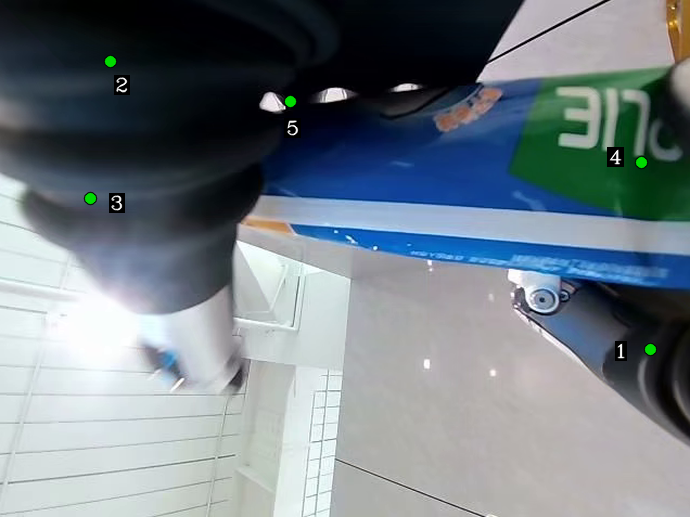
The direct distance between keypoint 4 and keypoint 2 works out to 15 cm.
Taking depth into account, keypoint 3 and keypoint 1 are 34 cm apart.
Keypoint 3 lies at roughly 8 cm from the camera.
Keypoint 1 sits 25 cm from the camera.
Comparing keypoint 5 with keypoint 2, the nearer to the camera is keypoint 2.
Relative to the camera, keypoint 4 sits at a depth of 12 cm.
